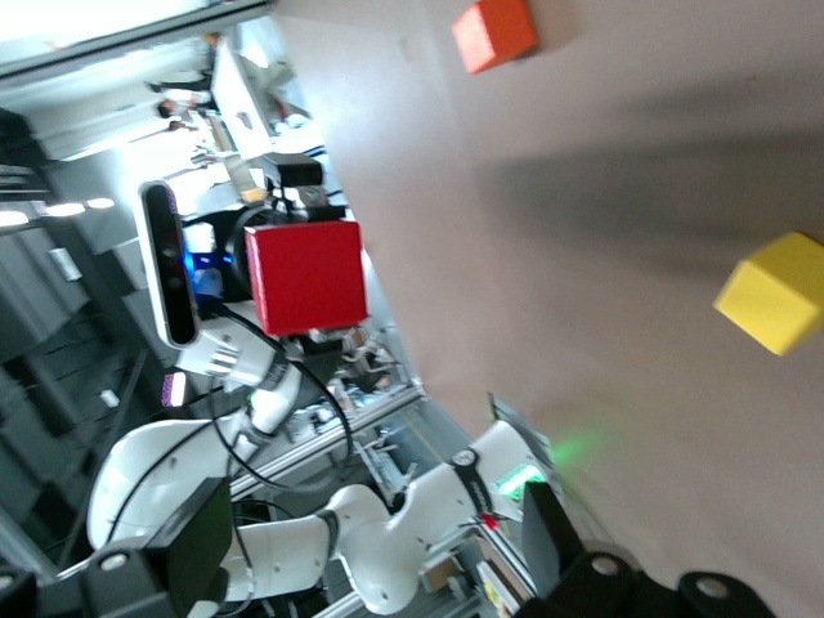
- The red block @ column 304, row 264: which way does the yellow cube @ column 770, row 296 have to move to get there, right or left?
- Left.
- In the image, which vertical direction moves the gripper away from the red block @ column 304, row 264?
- Down.
